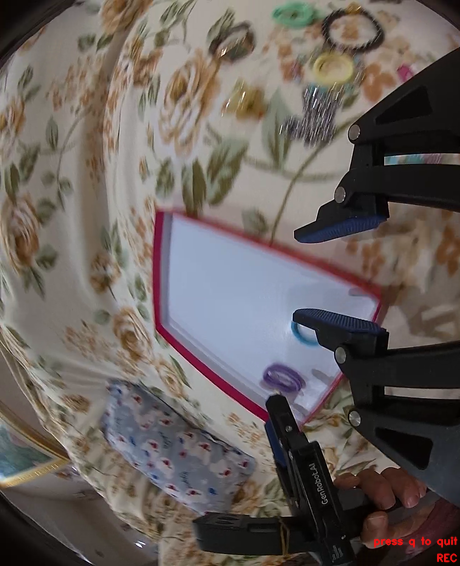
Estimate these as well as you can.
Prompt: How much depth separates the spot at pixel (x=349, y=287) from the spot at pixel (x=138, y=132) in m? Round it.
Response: The spot at pixel (x=138, y=132) sits 0.10 meters further back.

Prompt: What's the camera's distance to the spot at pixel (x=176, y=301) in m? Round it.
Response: About 0.34 meters from the camera.

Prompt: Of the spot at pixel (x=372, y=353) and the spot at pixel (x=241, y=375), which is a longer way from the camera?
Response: Farther: the spot at pixel (x=241, y=375)

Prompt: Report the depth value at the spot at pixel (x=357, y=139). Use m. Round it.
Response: 0.06 meters or so.

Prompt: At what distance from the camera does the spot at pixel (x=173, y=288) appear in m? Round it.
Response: It's about 0.34 meters away.

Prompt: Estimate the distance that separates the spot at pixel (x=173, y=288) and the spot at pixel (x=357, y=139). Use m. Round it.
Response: roughly 0.32 meters

